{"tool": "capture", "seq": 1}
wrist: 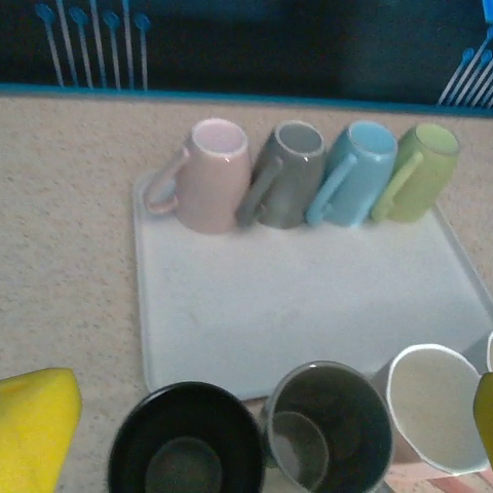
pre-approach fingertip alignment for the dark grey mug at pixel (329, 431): Right by 0.044m, then down by 0.207m
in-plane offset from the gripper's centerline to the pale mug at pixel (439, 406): Right by 0.123m, then down by 0.168m
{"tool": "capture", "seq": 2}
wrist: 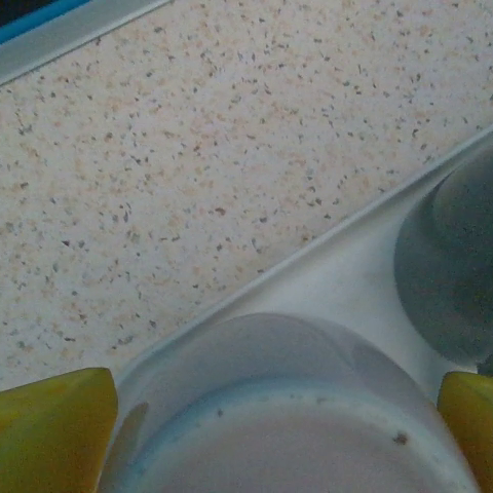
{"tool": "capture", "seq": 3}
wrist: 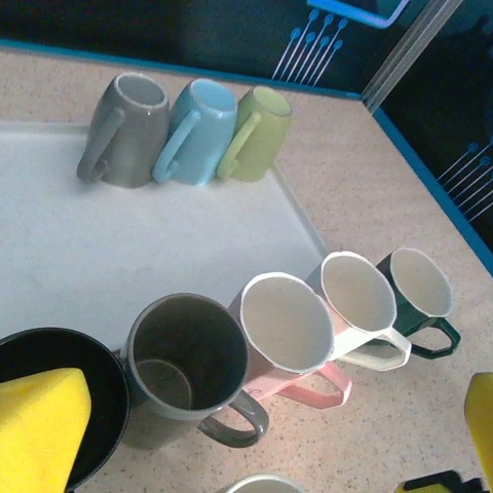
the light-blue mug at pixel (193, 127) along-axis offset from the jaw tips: 0.372m
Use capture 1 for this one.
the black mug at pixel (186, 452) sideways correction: Left by 0.068m
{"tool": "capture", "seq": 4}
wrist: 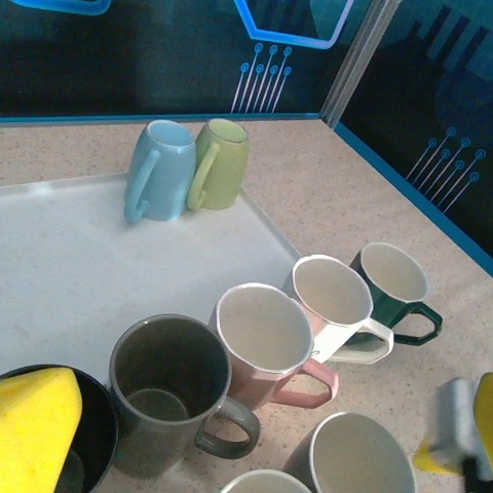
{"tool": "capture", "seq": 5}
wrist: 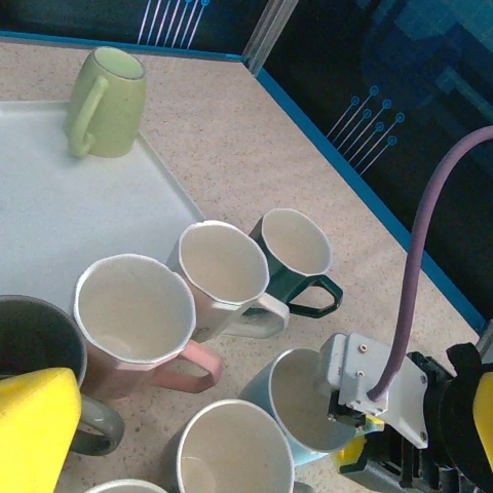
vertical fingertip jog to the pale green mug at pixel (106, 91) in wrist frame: Up by 0.027m
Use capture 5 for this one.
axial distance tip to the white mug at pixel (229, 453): 0.131m
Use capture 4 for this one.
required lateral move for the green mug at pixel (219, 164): Left
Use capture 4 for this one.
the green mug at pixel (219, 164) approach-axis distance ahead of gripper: 0.436m
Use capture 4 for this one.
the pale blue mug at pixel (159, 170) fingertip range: 0.407m
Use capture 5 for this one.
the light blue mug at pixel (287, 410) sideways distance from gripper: Right by 0.010m
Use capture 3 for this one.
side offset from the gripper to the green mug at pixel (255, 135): Left by 0.027m
